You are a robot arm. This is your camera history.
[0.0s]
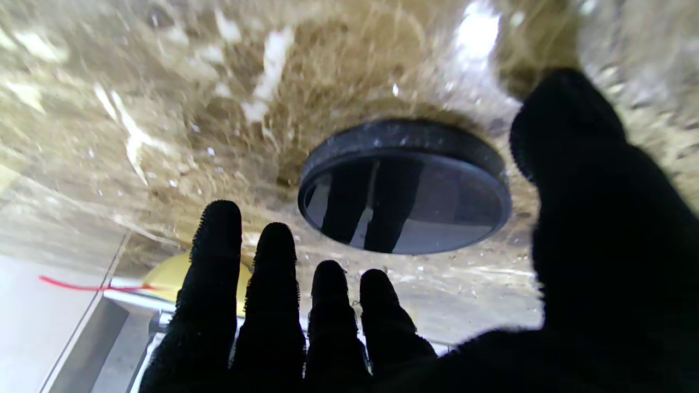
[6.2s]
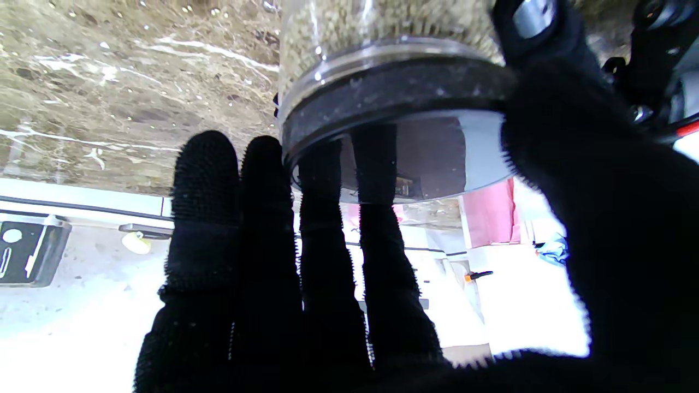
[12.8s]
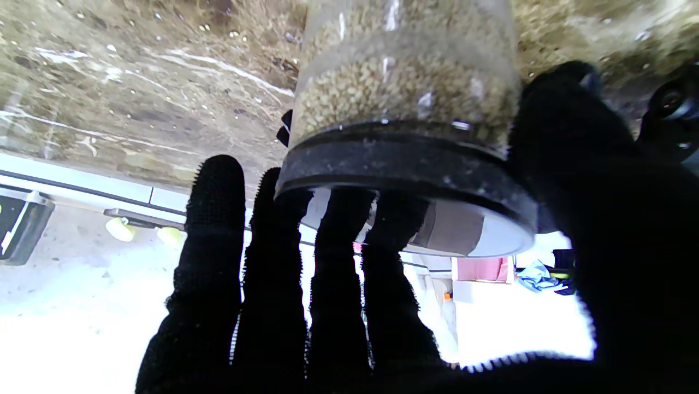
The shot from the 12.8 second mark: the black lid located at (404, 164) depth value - 7 cm
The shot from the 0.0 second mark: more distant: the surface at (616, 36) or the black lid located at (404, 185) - the black lid located at (404, 185)
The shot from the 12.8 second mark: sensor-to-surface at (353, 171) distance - 8 cm
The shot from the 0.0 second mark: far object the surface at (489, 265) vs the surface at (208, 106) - the surface at (489, 265)
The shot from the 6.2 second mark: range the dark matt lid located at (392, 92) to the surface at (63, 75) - 25 cm
